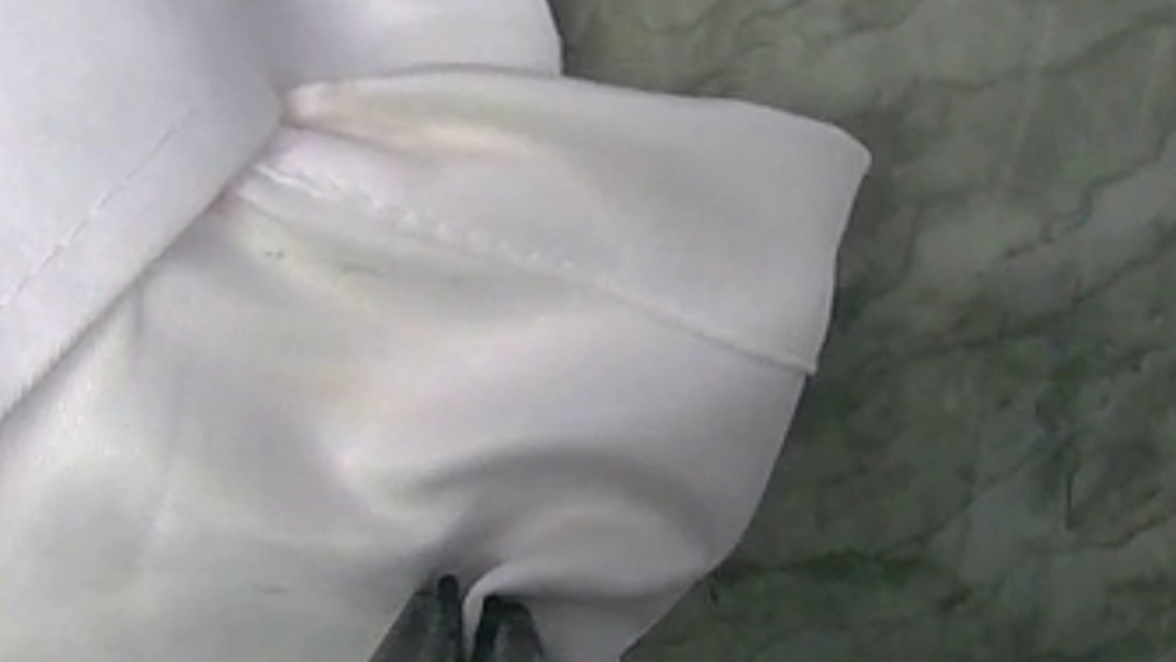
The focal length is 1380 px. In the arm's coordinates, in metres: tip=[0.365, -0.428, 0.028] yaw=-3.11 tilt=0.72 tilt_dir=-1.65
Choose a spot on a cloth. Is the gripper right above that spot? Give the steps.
Cloth: pixel (5, 281)
Where the gripper would land: (474, 601)
Error right in the picture ~ -0.044 m
Error up in the picture ~ 0.037 m
Picture right, in the arm's axes = (cos(yaw), sin(yaw)) = (cos(-3.11), sin(-3.11)) = (-1.000, -0.032)
Picture up, in the arm's axes = (-sin(yaw), cos(yaw)) = (0.032, -1.000)
Move = error right * picture right + error up * picture up = -0.044 * (-1.000, -0.032) + 0.037 * (0.032, -1.000) = (0.045, -0.036) m
New position = tip + move = (0.365, -0.428) + (0.045, -0.036) = (0.410, -0.464) m
Distance to move = sqrt(0.045**2 + (-0.036)**2) = 0.058 m
Lined up (within 0.02 m)? 0.058 >= 0.02, so no
